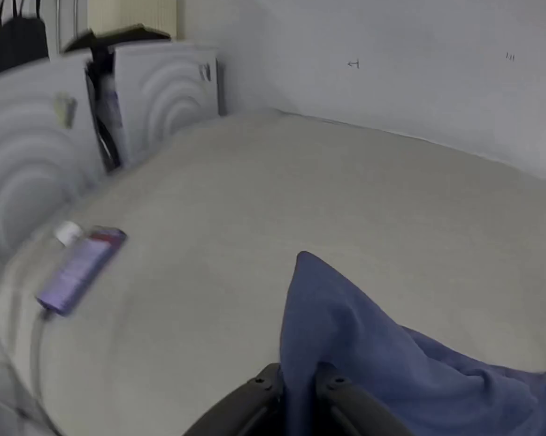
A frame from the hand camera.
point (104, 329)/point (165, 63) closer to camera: Point (104, 329)
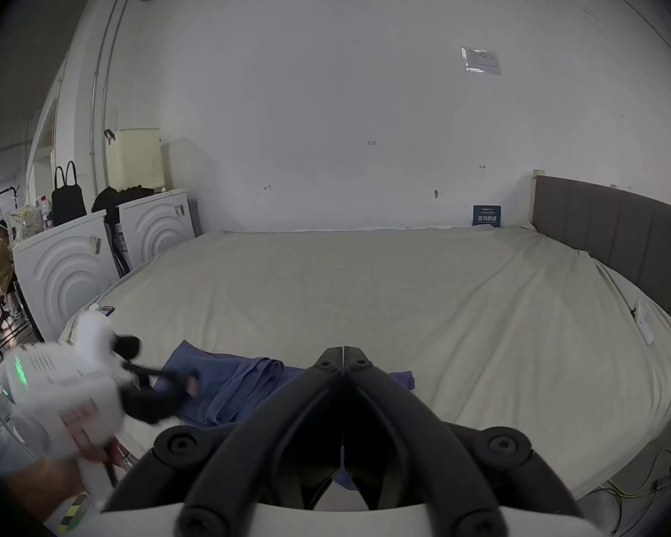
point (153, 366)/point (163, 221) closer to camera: Point (153, 366)
